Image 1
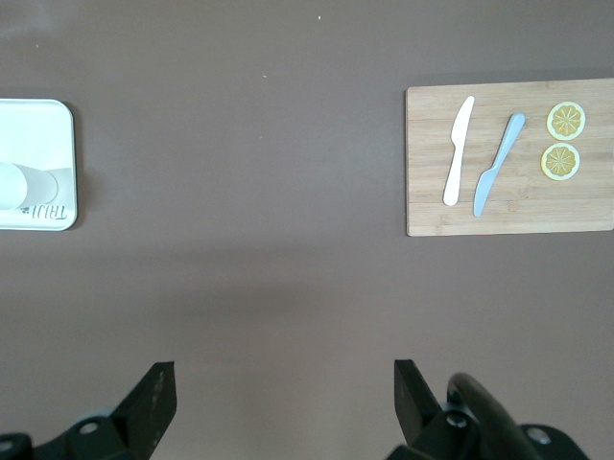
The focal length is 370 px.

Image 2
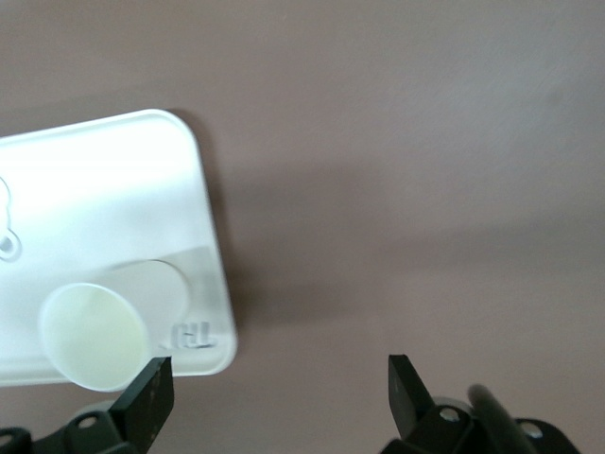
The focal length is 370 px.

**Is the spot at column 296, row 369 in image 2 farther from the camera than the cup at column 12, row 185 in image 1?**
No

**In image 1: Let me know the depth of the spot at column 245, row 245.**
633 millimetres

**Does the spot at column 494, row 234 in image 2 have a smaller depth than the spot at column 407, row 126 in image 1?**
Yes

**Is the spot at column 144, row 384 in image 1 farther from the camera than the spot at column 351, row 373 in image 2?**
No

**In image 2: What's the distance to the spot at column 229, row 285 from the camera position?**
303 millimetres

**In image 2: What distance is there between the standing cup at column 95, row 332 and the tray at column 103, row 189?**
117 millimetres

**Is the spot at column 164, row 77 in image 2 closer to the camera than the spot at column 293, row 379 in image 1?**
Yes

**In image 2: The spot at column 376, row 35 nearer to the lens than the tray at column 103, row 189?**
Yes

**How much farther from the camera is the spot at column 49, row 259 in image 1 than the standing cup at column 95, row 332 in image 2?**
410 millimetres

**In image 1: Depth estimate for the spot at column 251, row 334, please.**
650 millimetres

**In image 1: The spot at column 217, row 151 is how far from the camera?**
618 millimetres

